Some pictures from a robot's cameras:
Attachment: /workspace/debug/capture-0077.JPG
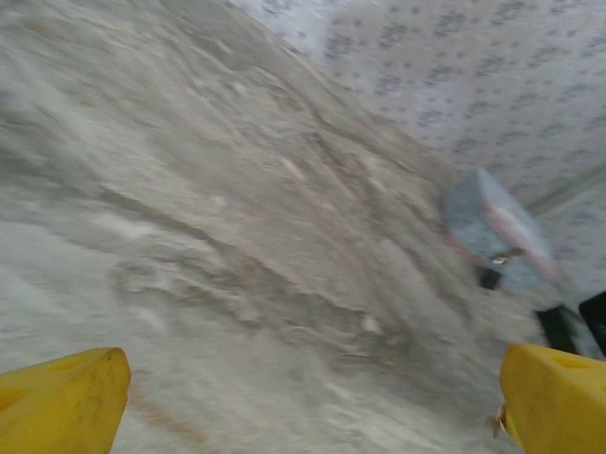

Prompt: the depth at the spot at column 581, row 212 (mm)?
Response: The distance between the lens and the spot at column 581, row 212 is 825 mm.

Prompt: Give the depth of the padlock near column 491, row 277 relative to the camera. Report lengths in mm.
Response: The padlock near column 491, row 277 sits 538 mm from the camera.

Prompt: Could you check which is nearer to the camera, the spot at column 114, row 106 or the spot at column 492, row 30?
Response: From the camera's viewpoint, the closer of the spot at column 114, row 106 and the spot at column 492, row 30 is the spot at column 114, row 106.

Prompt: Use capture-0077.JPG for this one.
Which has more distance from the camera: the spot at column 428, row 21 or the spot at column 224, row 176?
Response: Comparing how far the spot at column 224, row 176 and the spot at column 428, row 21 are from the camera, the farther is the spot at column 428, row 21.

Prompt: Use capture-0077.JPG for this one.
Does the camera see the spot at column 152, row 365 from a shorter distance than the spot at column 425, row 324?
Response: Yep.

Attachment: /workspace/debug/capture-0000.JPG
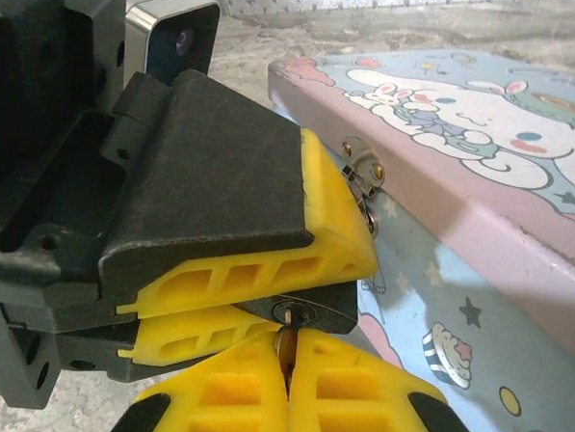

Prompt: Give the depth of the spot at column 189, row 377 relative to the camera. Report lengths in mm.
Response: The distance between the lens and the spot at column 189, row 377 is 71 mm.

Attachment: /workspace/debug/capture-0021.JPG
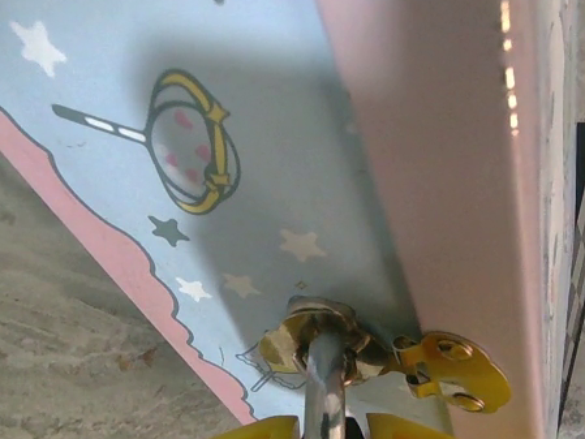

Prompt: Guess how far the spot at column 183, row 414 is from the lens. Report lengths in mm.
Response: In this image, the depth of the spot at column 183, row 414 is roughly 152 mm.

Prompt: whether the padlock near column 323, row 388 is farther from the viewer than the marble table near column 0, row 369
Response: Nope.

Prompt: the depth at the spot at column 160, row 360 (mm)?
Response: The spot at column 160, row 360 appears at a camera distance of 142 mm.

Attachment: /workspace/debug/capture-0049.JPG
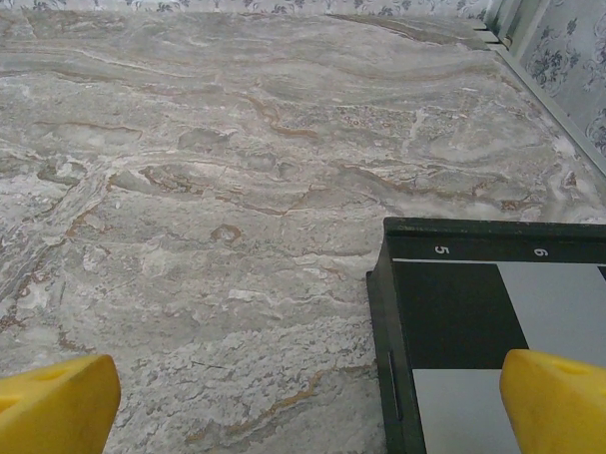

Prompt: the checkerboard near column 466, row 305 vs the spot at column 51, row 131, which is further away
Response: Measured from the camera, the farther of the checkerboard near column 466, row 305 and the spot at column 51, row 131 is the spot at column 51, row 131.

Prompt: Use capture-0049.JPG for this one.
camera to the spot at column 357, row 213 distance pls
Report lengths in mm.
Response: The distance between the camera and the spot at column 357, row 213 comes out to 212 mm.

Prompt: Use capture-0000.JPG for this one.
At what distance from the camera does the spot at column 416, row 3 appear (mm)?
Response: The estimated depth of the spot at column 416, row 3 from the camera is 534 mm.

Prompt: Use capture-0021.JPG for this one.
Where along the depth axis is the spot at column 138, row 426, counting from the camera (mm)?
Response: The distance between the lens and the spot at column 138, row 426 is 138 mm.

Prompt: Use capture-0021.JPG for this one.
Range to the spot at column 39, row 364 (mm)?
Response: Measured from the camera, the spot at column 39, row 364 is 113 mm away.

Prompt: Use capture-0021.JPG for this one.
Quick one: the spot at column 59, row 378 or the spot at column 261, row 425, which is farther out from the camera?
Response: Of the spot at column 261, row 425 and the spot at column 59, row 378, the more remote from the camera is the spot at column 59, row 378.

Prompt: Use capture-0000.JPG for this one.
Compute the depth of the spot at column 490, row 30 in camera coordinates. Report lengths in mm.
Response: The spot at column 490, row 30 has a depth from the camera of 404 mm.

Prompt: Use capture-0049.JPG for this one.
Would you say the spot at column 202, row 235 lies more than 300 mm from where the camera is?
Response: Nope.

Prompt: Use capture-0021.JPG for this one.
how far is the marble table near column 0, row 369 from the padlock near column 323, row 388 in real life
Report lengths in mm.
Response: Between the padlock near column 323, row 388 and the marble table near column 0, row 369, the distance is 74 mm.

